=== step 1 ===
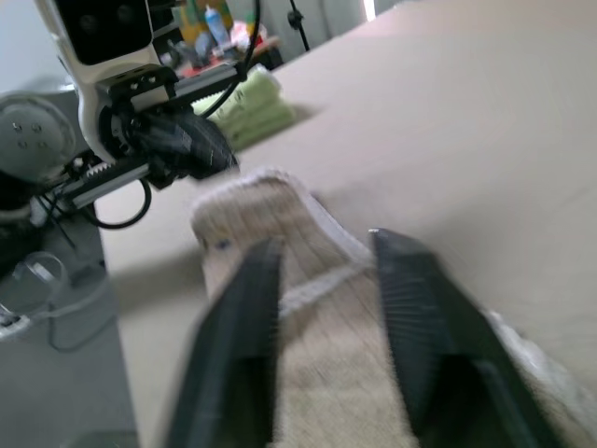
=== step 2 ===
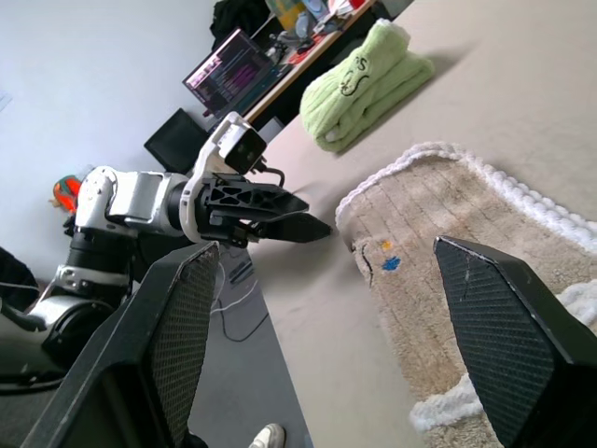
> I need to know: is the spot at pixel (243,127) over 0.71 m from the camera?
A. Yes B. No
B. No
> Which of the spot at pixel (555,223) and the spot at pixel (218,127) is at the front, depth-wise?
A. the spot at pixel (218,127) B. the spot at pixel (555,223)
B. the spot at pixel (555,223)
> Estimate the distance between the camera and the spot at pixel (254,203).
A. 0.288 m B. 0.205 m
A. 0.288 m
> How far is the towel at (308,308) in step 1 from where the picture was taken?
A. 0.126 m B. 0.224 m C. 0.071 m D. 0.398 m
B. 0.224 m
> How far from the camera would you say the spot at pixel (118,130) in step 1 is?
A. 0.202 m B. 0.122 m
A. 0.202 m
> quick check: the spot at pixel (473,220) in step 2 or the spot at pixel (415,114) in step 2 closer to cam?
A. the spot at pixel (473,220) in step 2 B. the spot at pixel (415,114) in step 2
A. the spot at pixel (473,220) in step 2
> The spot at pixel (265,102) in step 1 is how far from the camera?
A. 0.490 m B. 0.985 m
A. 0.490 m
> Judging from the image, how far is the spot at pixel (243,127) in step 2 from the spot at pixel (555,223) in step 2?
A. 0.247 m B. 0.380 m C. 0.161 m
A. 0.247 m
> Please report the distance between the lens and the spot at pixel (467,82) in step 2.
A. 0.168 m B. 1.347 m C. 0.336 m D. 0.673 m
C. 0.336 m
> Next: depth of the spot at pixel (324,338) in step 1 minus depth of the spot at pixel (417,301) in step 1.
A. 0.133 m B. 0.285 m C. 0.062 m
A. 0.133 m
